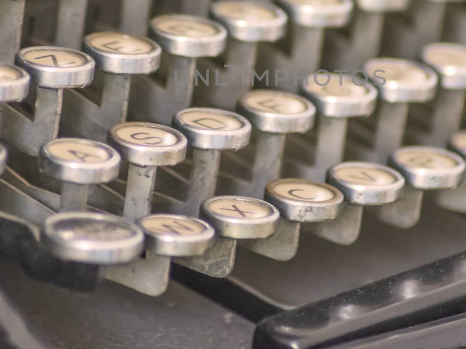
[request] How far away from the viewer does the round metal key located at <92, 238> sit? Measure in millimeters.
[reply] Roughly 253 mm.
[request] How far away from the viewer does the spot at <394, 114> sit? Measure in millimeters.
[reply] Roughly 335 mm.
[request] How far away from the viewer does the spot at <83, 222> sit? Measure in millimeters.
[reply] Roughly 260 mm.
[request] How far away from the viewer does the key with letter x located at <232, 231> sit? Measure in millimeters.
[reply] Roughly 279 mm.
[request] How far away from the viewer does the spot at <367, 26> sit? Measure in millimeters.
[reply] Roughly 354 mm.
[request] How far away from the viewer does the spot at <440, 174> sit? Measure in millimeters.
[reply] Roughly 316 mm.
